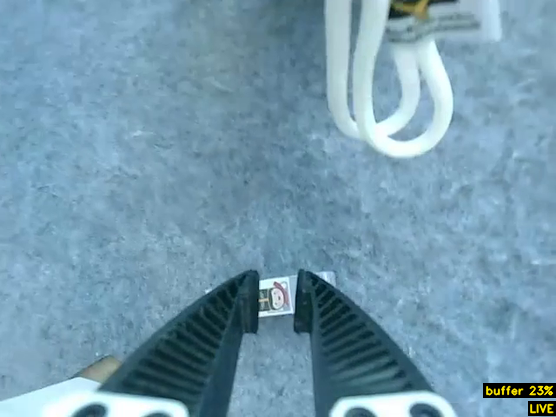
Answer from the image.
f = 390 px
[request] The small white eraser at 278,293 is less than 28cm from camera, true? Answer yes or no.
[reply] yes
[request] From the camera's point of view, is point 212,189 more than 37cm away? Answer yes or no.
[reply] no
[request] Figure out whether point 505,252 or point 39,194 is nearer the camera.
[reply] point 505,252
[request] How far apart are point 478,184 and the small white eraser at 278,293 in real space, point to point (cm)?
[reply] 9.5
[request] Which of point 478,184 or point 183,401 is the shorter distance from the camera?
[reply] point 183,401
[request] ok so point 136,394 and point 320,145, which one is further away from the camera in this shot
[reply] point 320,145
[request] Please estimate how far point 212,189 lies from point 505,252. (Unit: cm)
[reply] 13.9
